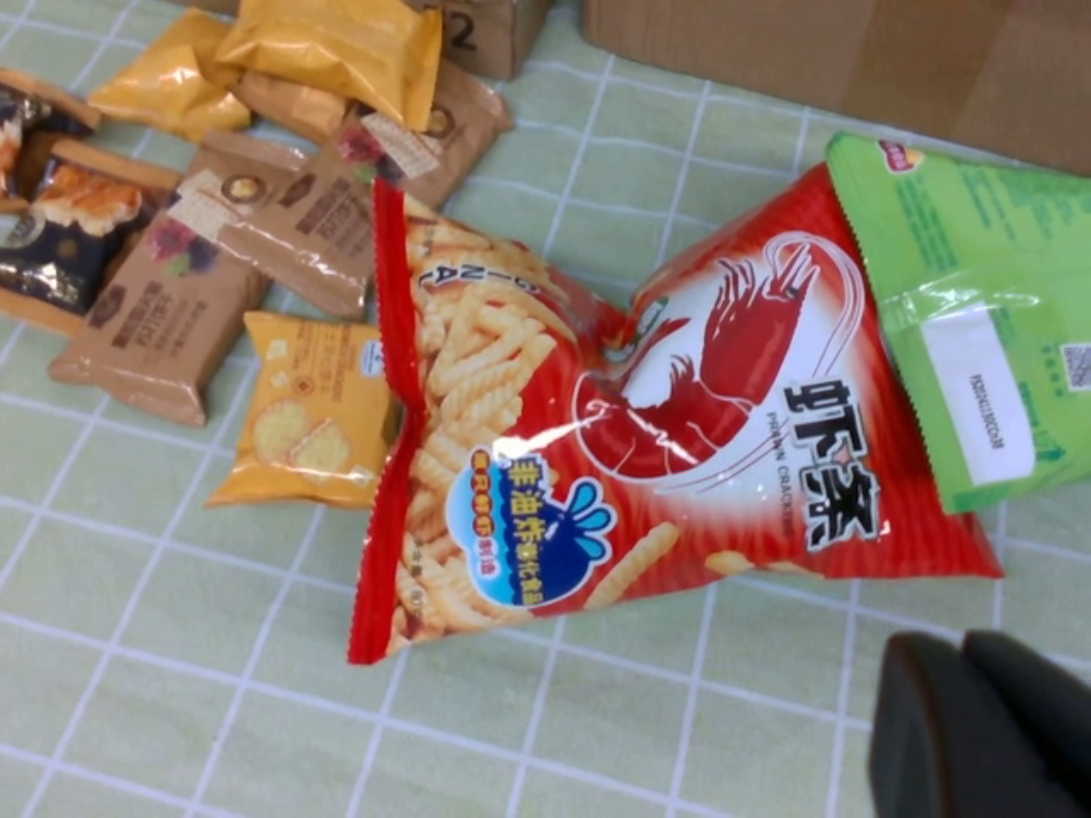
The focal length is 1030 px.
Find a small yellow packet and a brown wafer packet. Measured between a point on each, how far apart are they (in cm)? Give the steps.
Small yellow packet: pixel (316, 442), depth: about 36.0 cm
Brown wafer packet: pixel (154, 341), depth: about 38.8 cm
Offset in the image plane: about 7.6 cm
Depth offset = 38.8 - 36.0 = 2.8 cm
Total distance = sqrt(offset in the image plane^2 + depth offset^2) = sqrt(7.6^2 + 2.8^2) = 8.1 cm
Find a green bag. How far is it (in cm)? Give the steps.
Position in the image: (975, 247)
Edge pixels: (955, 158), (1055, 484)
Apparent size = sqrt((1055 - 955)^2 + (484 - 158)^2) = 341 px
Actual size: about 11.1 cm
Depth = focal length * actual size / apparent size = 1030 * 11.1 / 341 = 33.5 cm
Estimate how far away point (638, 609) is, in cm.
35.6
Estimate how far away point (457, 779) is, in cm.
32.6
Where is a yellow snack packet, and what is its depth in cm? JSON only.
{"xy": [369, 51], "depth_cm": 42.6}
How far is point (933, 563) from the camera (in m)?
0.33
